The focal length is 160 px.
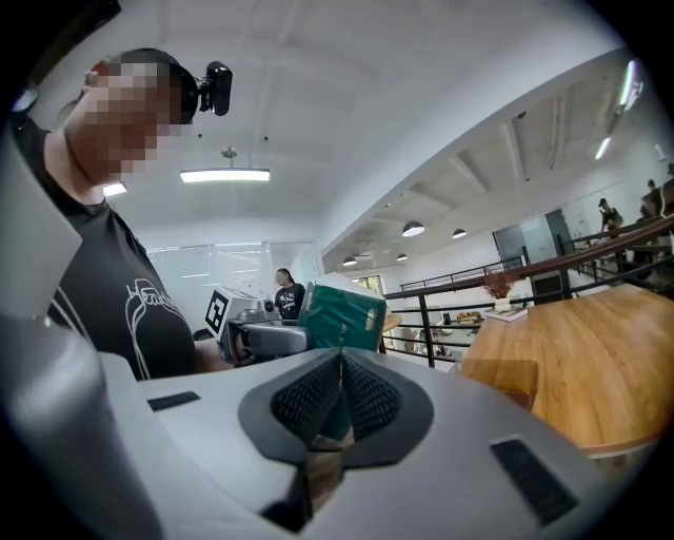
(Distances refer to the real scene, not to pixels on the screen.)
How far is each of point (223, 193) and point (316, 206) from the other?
2.123 m

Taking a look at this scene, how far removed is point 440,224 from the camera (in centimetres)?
573.6

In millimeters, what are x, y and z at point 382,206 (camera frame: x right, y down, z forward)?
(632, -907, 2127)

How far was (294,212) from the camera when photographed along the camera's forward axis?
3490 millimetres

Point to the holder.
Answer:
[501, 381]

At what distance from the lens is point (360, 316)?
0.146 m

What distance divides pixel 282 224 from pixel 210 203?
1687 millimetres

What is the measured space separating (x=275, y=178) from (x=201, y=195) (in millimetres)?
1626

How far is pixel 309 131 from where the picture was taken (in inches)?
85.84

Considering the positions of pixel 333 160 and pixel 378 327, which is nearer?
pixel 378 327

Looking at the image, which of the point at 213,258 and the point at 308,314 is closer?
the point at 308,314

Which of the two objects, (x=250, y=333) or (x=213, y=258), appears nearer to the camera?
(x=250, y=333)

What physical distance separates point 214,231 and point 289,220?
1.601m

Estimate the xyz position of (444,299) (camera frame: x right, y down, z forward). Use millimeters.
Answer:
(4821, 1319, 6345)

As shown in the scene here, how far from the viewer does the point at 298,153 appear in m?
2.533

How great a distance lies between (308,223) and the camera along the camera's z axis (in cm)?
359.2

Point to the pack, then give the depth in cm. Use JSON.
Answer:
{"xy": [343, 316], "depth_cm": 14.9}

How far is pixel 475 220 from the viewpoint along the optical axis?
16.572 ft

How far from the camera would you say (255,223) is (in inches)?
120.98
